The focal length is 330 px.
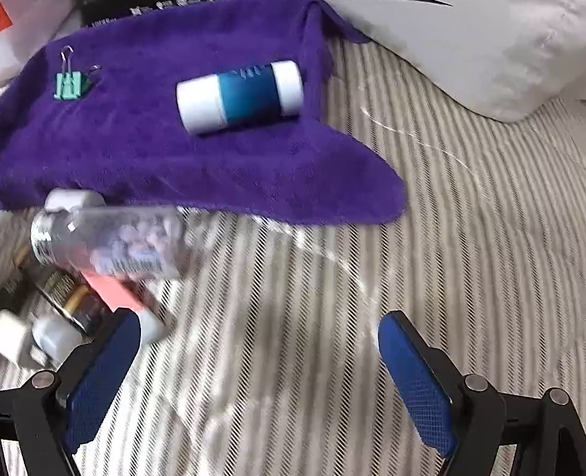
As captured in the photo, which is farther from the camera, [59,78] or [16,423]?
[59,78]

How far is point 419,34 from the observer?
190mm

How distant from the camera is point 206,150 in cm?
19.9

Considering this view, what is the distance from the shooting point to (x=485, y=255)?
0.531 ft

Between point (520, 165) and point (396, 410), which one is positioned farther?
point (520, 165)

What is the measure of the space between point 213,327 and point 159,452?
0.233 ft

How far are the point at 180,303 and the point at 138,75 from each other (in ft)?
0.715

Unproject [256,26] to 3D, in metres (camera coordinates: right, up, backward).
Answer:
(-0.029, 0.191, -0.253)

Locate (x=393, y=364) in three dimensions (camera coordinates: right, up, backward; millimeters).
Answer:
(34, -41, -99)

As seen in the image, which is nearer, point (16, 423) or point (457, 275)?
point (16, 423)

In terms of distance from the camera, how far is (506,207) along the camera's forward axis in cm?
17.4

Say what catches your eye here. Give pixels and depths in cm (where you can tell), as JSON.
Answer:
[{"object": "white charger", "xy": [10, 338], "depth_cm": 12.6}, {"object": "clear pill bottle", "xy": [115, 242]}]

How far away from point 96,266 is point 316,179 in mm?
118

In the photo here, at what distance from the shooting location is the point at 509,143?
7.78 inches

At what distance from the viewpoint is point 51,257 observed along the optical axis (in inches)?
5.45

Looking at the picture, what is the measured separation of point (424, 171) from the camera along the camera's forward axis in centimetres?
18.9

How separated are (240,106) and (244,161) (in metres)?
0.054

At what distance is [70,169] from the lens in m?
0.160
